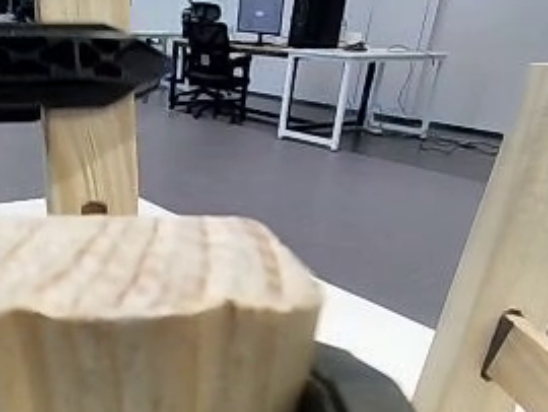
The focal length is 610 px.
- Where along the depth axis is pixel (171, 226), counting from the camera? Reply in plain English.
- Looks like 8.0 cm.
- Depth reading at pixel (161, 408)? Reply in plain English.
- The camera is 6.6 cm from pixel (161, 408).
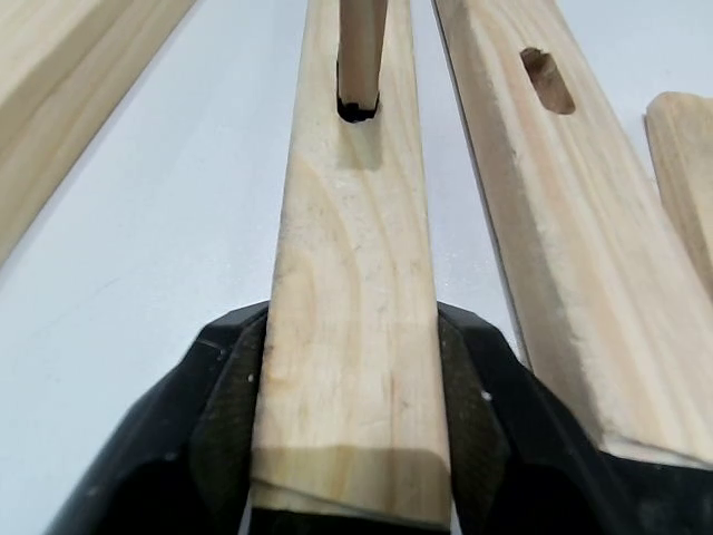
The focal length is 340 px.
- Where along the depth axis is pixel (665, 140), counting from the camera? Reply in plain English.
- Looks like 13.0 cm.
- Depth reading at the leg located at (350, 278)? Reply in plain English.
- The camera is 8.1 cm from the leg located at (350, 278).
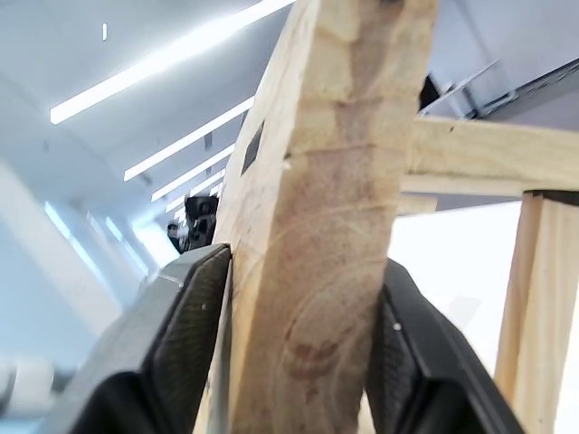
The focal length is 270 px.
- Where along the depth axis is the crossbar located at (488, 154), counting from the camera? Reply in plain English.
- Looks like 10.6 cm.
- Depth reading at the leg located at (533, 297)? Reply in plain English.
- The camera is 12.7 cm from the leg located at (533, 297).
